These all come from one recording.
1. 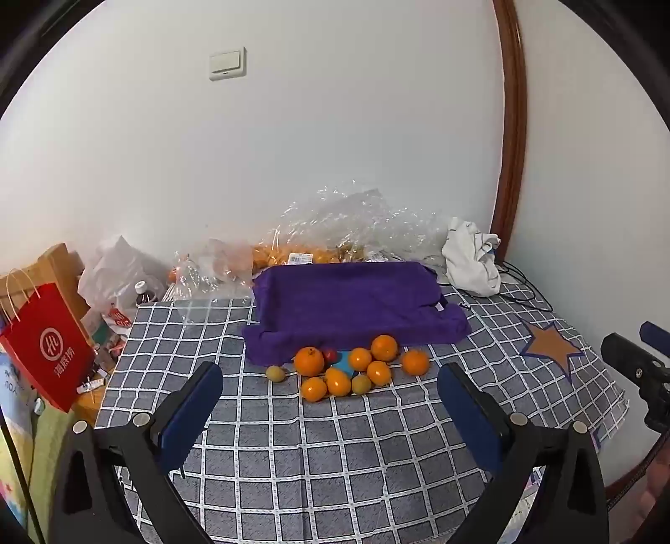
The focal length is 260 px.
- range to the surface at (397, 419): 29 cm.
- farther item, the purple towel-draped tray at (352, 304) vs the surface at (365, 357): The purple towel-draped tray at (352, 304).
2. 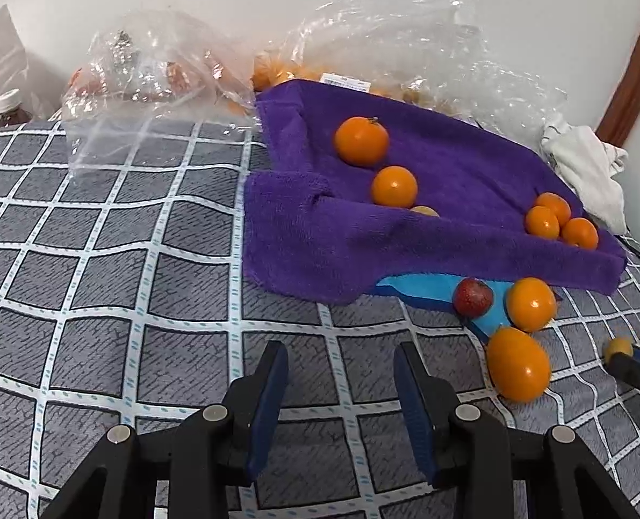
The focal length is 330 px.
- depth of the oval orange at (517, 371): 13 cm.
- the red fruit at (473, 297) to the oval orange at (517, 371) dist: 5 cm.
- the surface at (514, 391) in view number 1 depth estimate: 30 cm.
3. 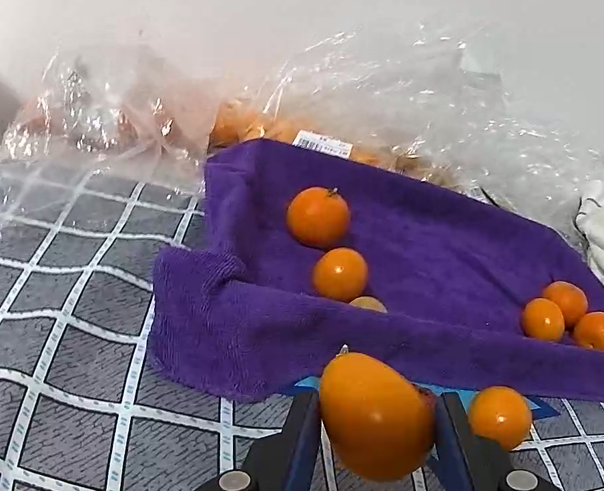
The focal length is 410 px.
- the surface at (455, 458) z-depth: 8 cm.
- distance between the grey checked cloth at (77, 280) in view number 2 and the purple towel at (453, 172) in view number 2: 32 cm.
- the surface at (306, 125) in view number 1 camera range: 52 cm.
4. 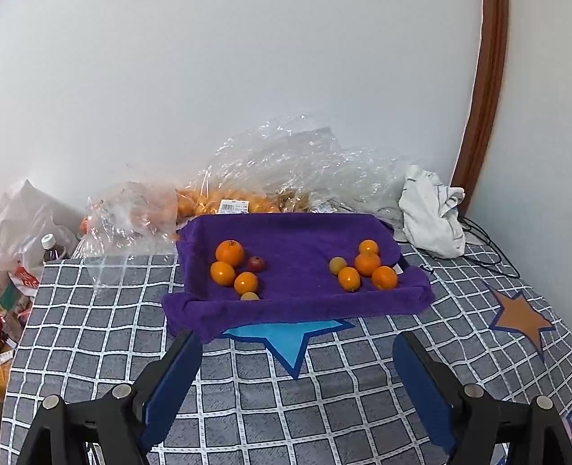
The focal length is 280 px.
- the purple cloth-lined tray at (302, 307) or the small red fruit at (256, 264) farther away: The small red fruit.
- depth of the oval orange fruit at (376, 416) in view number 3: 10 cm.
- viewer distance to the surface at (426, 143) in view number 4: 65 cm.
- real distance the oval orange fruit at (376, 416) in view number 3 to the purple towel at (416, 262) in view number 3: 22 cm.
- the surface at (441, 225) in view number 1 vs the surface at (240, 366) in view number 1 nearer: The surface at (240, 366) in view number 1.
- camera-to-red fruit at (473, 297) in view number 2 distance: 17 cm.
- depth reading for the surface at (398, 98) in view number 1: 50 cm.
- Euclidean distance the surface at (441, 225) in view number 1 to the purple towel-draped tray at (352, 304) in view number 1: 36 cm.
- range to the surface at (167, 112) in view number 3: 33 cm.
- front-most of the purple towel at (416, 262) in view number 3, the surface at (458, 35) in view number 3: The purple towel at (416, 262) in view number 3.
